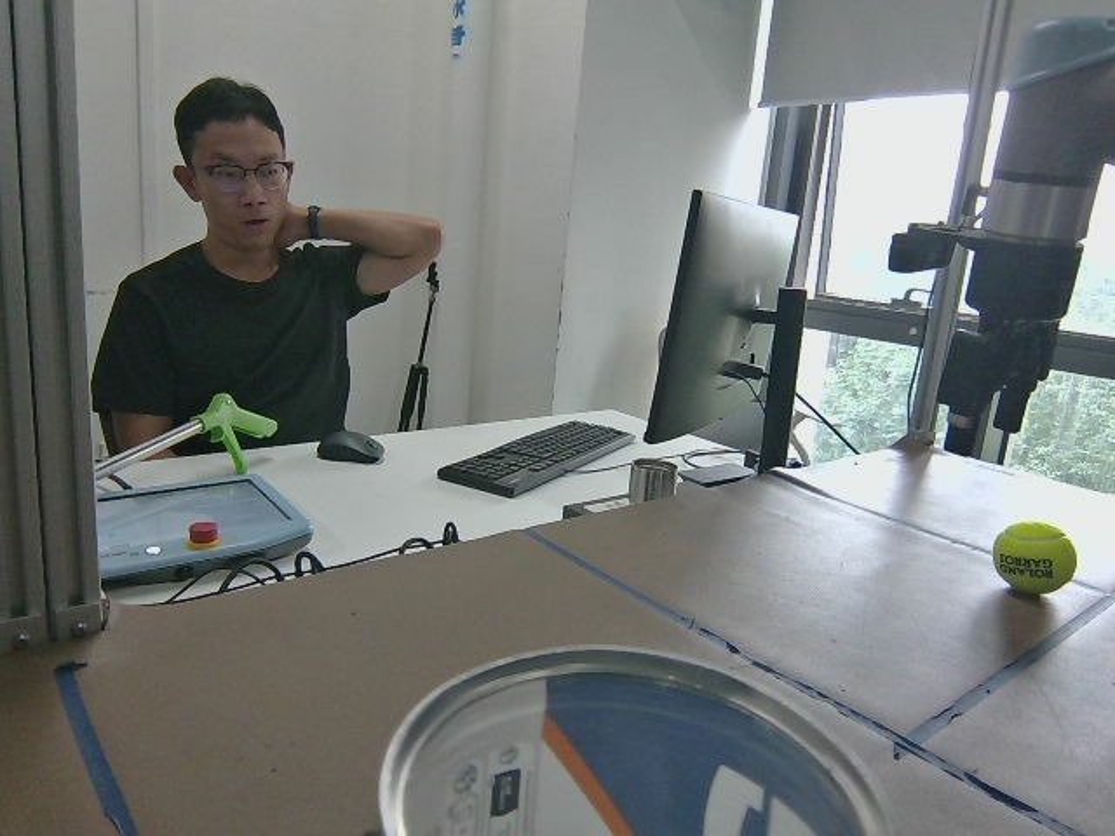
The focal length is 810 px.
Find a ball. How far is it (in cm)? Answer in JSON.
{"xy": [1035, 552], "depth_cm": 71.7}
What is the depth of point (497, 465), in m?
1.251
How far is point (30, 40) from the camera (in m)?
0.435
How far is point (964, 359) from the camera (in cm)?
65.1
